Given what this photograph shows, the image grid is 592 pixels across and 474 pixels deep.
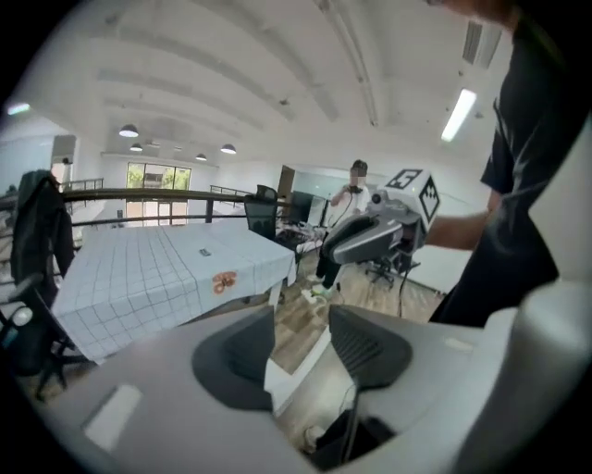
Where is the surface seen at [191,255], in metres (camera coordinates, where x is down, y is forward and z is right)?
(0.093, 0.579, -0.527)

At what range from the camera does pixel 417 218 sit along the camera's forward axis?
0.15 m

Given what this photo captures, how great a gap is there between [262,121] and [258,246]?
15.832 feet

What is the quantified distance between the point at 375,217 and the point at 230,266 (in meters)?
0.61

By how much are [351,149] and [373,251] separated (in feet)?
12.94

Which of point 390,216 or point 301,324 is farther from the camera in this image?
point 301,324

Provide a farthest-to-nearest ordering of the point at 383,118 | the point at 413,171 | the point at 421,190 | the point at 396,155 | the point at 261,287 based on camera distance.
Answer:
the point at 396,155 → the point at 383,118 → the point at 261,287 → the point at 413,171 → the point at 421,190

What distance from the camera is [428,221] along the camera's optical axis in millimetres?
160

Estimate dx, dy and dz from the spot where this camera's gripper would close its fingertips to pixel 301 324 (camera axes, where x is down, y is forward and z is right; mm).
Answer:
(803, 1124, 3)

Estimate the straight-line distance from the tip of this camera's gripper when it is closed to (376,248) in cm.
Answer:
11.5

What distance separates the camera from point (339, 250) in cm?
16.9

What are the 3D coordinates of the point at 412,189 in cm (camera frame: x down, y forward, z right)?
(-6.6, 15.6, 15.4)

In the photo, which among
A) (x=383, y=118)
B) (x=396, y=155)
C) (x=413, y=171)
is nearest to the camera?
(x=413, y=171)

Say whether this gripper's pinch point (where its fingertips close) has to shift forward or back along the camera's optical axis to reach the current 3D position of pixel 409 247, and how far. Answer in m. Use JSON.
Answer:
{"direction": "forward", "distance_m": 0.065}

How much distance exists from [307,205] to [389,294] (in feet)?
6.82

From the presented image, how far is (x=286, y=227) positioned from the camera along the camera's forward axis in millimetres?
1769

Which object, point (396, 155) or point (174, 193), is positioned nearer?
point (174, 193)

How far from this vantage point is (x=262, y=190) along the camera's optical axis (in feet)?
4.83

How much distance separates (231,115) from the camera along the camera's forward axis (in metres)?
3.22

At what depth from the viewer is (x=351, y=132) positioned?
304.4 cm

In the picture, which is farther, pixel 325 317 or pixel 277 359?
pixel 325 317

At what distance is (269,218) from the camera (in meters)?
1.65

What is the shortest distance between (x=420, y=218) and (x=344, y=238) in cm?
11.3

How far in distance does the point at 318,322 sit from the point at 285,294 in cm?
51.1

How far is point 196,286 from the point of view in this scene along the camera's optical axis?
459 millimetres

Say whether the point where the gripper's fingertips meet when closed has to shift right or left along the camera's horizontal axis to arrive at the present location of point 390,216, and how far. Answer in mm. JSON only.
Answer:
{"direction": "right", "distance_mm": 128}

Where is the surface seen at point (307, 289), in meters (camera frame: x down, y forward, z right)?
(0.712, 1.826, 0.104)
